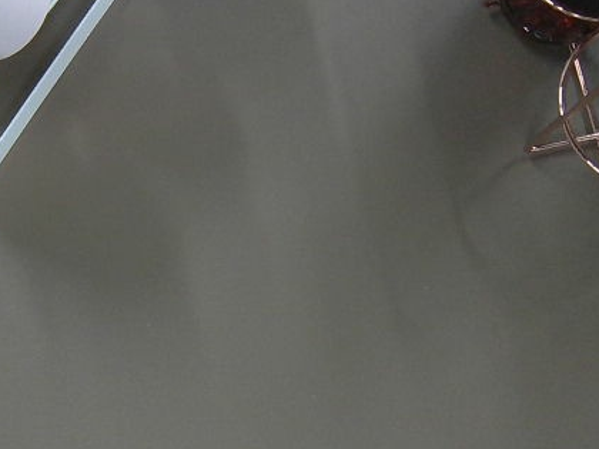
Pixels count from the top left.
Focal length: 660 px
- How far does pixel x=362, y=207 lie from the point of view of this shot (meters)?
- 0.383 meters.
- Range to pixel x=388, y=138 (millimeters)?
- 389 millimeters.
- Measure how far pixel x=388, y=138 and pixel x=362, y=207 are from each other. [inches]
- 1.7 inches.
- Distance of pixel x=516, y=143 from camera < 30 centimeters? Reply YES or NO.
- NO.
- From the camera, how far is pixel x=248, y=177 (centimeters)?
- 38.6 centimeters.
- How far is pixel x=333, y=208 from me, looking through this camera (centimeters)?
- 38.3 centimeters.
